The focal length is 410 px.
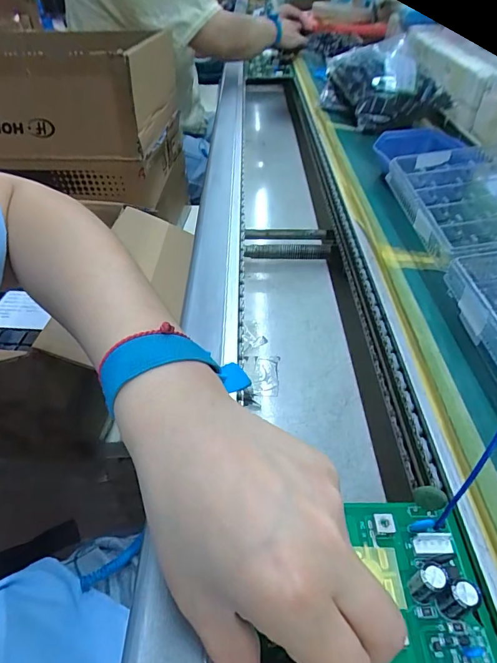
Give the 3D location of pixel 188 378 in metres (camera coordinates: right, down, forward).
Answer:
(-0.026, 0.020, 0.179)

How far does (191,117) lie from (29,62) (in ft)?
2.211

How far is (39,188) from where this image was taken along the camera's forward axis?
269 millimetres

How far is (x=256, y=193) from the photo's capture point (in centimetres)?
113.0

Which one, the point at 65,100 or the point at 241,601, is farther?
the point at 65,100

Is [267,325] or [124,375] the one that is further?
[267,325]

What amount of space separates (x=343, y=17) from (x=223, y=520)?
1.985 metres

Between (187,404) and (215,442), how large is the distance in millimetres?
21

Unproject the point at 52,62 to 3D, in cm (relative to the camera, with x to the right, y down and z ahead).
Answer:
(-26.6, -36.4, 55.4)

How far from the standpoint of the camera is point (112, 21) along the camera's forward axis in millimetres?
877

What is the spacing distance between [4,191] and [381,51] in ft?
2.271

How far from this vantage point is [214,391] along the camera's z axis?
0.182 meters

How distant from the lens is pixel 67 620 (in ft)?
1.037

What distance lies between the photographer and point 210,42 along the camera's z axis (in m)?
0.871

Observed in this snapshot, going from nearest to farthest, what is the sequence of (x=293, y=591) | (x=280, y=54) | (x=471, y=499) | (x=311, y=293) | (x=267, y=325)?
(x=293, y=591) < (x=471, y=499) < (x=267, y=325) < (x=311, y=293) < (x=280, y=54)

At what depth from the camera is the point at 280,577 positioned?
5.09 inches

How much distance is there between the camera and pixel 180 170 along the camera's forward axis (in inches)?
31.75

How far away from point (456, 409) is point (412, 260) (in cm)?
17.5

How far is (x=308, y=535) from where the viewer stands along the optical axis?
0.138m

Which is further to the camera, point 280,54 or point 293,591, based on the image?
point 280,54

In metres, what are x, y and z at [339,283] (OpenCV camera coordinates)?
(0.123, -0.064, 0.549)

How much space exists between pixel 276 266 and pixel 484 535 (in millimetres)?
443

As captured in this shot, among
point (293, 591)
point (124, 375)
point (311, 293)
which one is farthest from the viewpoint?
point (311, 293)
